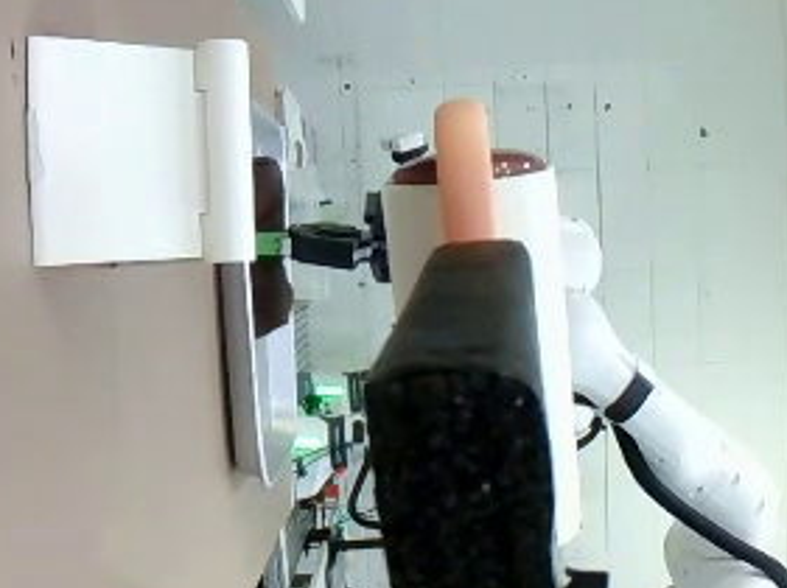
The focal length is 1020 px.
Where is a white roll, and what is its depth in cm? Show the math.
Position in the image: (225, 68)
Edge pixels: (220, 40), (230, 261)
Span in the image = √((230 − 220)² + (261 − 40)²) = 221 px
Actual span ≈ 10.6 cm
Distance = focal length × actual span / span in the image = 1020 × 10.6 / 221 = 48.9 cm
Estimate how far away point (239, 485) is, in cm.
90.9
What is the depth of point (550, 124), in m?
4.181
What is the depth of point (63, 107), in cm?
42.8
